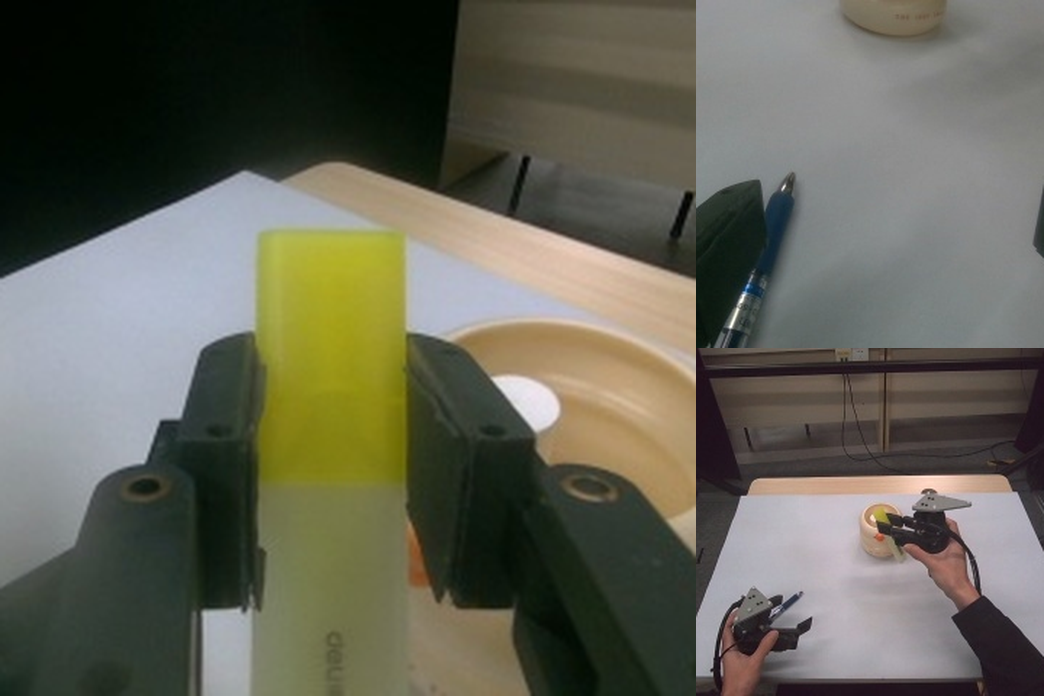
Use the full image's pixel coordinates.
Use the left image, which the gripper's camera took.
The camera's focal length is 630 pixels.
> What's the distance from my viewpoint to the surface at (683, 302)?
40.6 centimetres.
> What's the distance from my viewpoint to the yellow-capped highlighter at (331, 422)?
8.6 centimetres.
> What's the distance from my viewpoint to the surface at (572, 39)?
136.4 centimetres.
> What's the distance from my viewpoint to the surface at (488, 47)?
149.3 centimetres.
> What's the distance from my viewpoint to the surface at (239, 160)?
102.0 centimetres.
